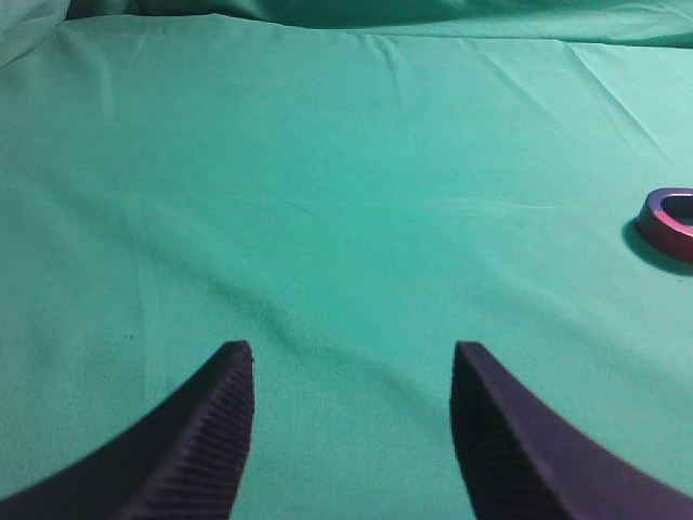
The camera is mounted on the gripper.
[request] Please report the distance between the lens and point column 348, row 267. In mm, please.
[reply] 296mm.
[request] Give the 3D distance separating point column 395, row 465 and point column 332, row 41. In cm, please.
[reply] 45.9cm.
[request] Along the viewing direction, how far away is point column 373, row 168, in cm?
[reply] 37.7cm.
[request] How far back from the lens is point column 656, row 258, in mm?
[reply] 316mm.
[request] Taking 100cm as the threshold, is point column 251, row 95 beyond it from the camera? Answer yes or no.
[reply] No.
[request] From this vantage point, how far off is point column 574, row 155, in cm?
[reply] 40.4cm.
